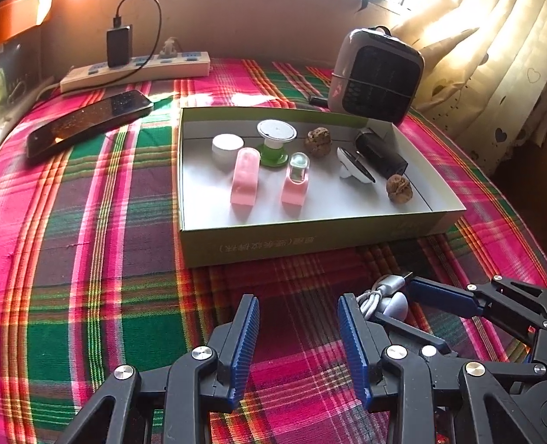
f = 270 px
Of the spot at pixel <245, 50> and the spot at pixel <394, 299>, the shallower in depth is the spot at pixel <394, 299>.
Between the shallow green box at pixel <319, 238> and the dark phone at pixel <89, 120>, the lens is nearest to the shallow green box.
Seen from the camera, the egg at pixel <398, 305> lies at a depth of 14 cm.
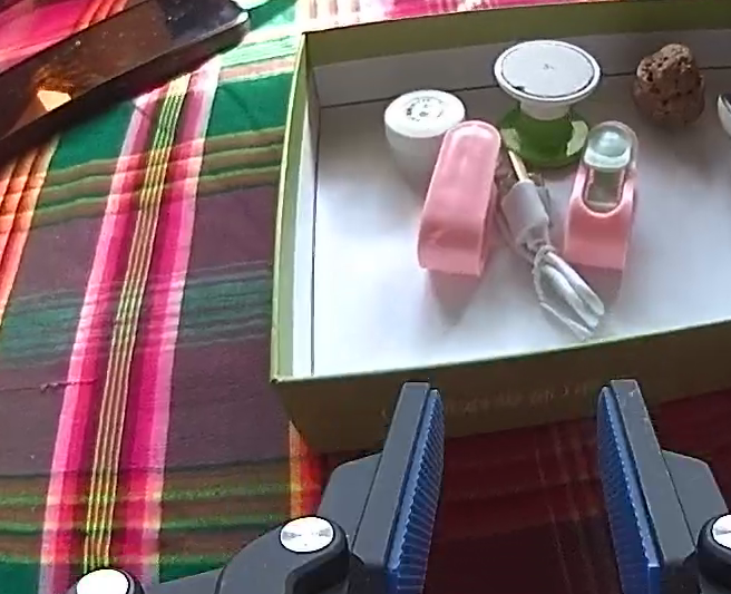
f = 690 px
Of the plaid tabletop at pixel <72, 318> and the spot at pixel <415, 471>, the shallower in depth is the spot at pixel <415, 471>.
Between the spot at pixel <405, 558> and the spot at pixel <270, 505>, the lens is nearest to the spot at pixel <405, 558>.
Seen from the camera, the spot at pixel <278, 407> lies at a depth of 19 cm.
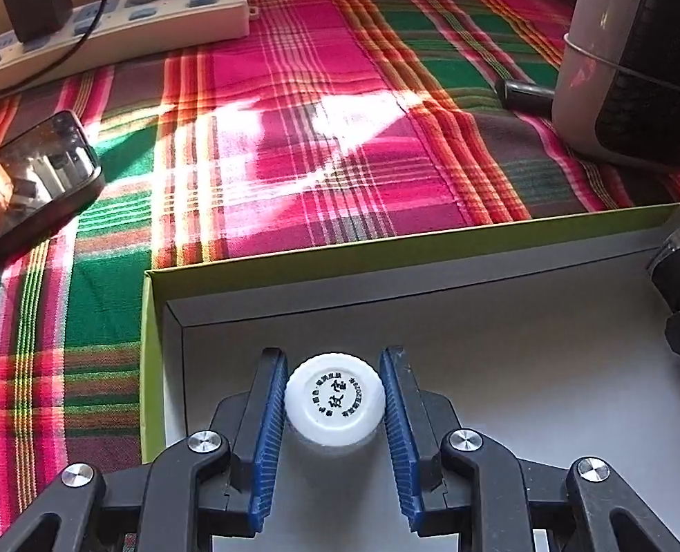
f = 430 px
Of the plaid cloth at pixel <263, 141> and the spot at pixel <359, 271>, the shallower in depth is the spot at pixel <359, 271>.
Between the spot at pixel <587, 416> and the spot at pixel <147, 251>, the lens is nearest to the spot at pixel <587, 416>.
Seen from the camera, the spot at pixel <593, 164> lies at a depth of 19 cm.
